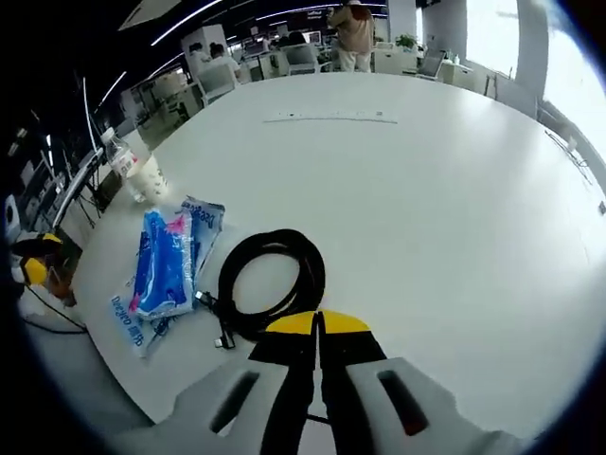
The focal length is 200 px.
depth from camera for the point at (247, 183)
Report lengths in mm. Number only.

273

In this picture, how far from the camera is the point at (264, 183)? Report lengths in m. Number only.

0.268

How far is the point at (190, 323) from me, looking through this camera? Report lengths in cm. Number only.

15.4

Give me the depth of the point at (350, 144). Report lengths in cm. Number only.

30.2

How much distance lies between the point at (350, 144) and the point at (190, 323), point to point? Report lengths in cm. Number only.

32.7

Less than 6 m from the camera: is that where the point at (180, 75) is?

yes

